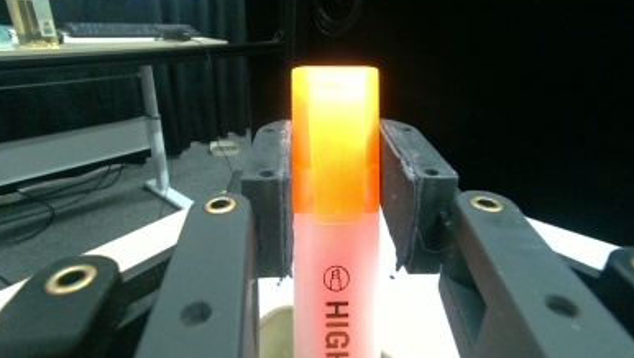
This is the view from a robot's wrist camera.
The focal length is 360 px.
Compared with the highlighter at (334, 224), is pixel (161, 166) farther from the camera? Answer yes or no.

yes

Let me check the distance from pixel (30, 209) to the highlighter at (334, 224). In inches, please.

roughly 76.8 in

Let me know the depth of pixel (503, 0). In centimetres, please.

roughly 70.1 cm

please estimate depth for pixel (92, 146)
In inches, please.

roughly 56.7 in

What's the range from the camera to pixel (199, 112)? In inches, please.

roughly 81.2 in

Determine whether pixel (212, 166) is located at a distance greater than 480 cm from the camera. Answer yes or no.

no

